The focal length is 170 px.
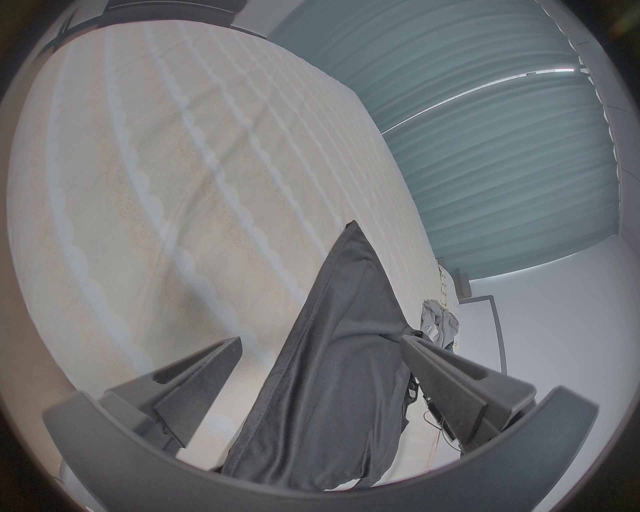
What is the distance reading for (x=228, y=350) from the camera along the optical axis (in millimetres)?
78

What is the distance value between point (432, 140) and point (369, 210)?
50.52 inches

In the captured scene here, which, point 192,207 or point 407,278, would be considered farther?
point 407,278

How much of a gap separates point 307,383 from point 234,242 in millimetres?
162

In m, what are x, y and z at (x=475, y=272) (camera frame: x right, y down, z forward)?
(1.656, 0.182, 1.437)

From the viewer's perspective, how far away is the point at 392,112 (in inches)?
42.05

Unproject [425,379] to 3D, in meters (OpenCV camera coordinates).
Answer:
(0.049, 0.057, 0.061)

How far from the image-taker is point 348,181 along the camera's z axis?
368mm

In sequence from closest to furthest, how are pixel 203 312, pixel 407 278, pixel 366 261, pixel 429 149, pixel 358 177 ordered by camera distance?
pixel 203 312
pixel 366 261
pixel 358 177
pixel 407 278
pixel 429 149

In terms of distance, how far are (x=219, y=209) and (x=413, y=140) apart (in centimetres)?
157.6

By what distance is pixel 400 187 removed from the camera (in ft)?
2.798

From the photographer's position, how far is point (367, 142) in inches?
23.83

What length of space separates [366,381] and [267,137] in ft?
1.376

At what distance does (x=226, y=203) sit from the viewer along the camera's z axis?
15.7 cm

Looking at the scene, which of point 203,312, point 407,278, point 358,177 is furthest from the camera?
point 407,278

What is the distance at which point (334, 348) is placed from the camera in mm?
216

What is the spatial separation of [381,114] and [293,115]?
52.69 inches

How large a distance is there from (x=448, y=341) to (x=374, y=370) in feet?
1.625

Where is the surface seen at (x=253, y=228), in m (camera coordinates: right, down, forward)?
(-0.069, -0.029, 0.175)

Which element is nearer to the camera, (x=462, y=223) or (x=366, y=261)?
(x=366, y=261)

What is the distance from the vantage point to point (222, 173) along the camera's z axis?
6.22 inches

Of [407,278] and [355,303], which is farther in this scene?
[407,278]

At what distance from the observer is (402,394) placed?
33.1 centimetres
